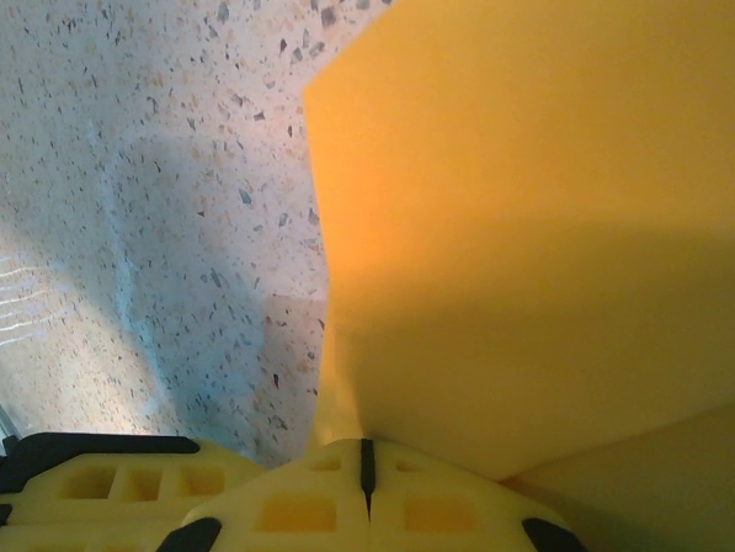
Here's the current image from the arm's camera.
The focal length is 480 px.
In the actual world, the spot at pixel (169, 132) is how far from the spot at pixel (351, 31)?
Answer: 6.4 centimeters
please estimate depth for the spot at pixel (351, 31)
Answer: 7.3 centimeters
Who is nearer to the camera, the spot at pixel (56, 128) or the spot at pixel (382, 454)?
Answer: The spot at pixel (382, 454)
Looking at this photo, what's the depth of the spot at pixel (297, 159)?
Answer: 8.8 centimeters
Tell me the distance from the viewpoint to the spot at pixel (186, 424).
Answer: 15.6 centimeters
